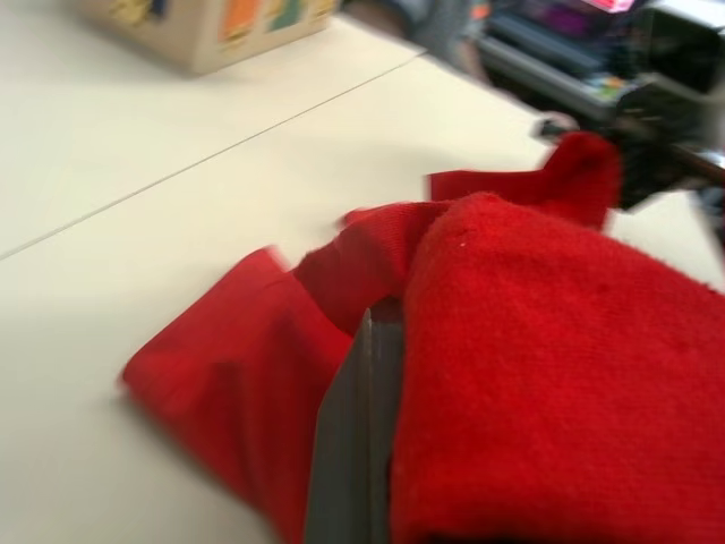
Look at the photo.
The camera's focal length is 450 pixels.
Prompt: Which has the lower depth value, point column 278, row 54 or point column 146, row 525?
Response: Point column 146, row 525

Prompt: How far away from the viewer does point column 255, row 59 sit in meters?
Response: Roughly 0.382 meters

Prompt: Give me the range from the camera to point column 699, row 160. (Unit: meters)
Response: Roughly 0.241 meters

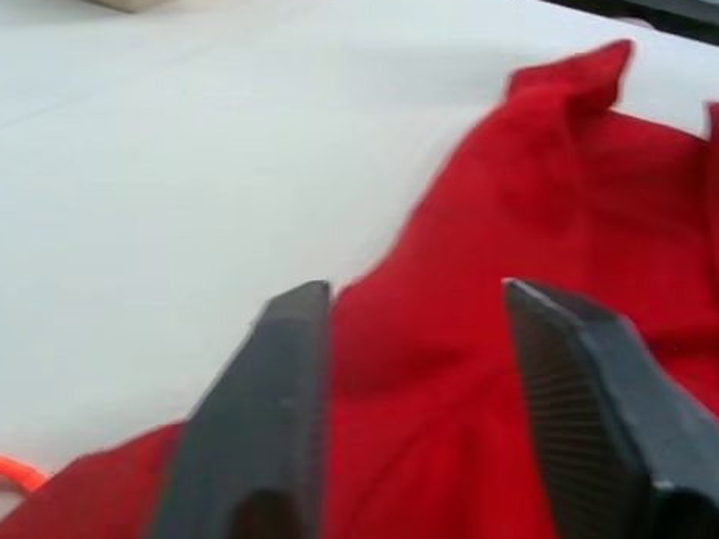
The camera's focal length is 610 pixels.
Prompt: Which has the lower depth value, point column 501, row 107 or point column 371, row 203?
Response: Point column 371, row 203

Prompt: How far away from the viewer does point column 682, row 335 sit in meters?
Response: Roughly 0.212 meters

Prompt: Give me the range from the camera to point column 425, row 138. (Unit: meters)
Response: Roughly 0.339 meters

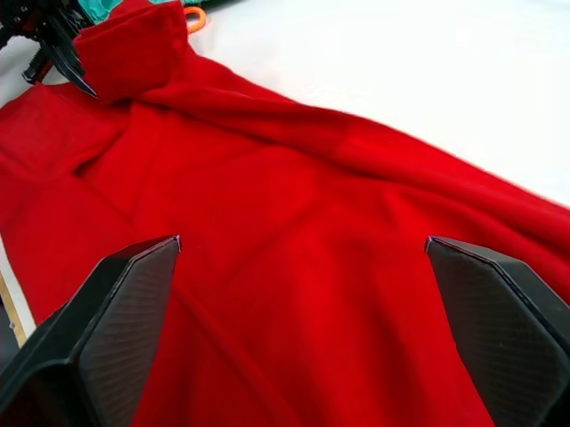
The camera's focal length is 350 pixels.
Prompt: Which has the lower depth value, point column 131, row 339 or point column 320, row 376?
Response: Point column 131, row 339

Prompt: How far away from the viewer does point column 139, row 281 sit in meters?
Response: Roughly 0.075 meters

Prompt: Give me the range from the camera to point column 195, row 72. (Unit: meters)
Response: Roughly 0.263 meters

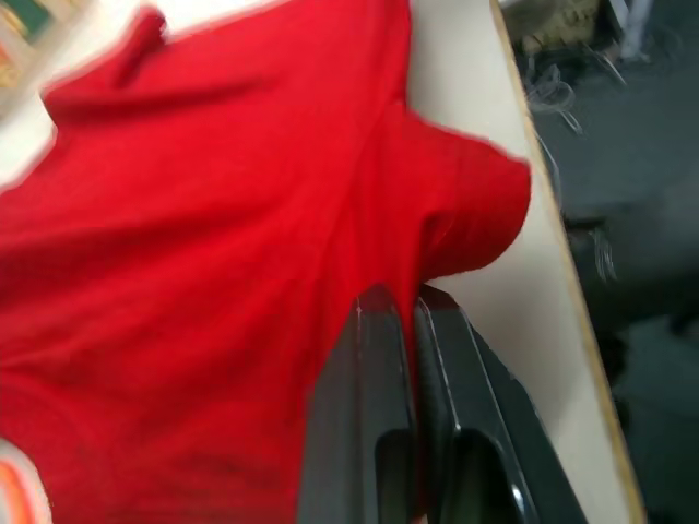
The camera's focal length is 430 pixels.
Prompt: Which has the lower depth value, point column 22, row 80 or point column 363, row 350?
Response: Point column 363, row 350

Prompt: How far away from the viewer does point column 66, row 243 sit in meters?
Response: Roughly 0.204 meters

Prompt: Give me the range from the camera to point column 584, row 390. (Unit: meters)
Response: Roughly 0.137 meters

